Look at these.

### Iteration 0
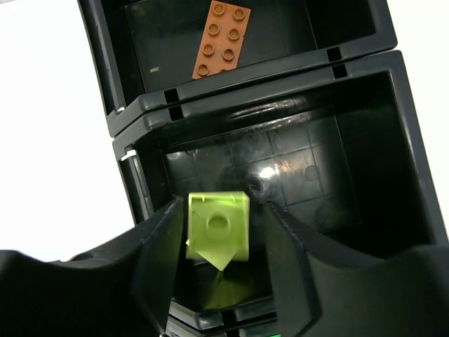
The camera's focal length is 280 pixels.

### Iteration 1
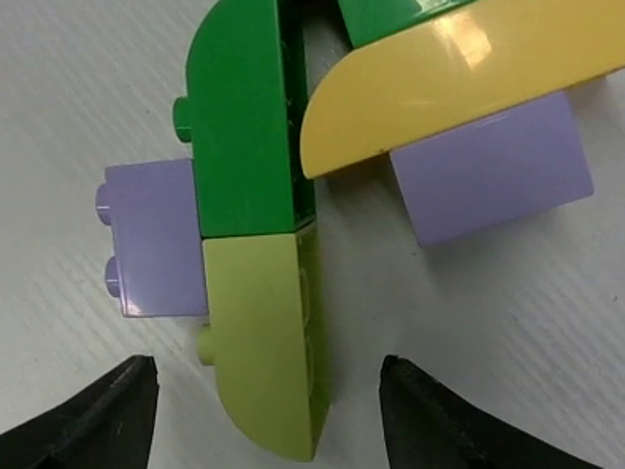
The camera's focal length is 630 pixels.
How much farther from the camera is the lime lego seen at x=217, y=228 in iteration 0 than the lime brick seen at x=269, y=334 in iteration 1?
6.6 centimetres

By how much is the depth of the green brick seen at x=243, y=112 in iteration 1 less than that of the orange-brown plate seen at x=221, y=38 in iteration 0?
9.4 centimetres

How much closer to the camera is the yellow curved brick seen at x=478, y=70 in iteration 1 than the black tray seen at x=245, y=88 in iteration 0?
3.8 centimetres

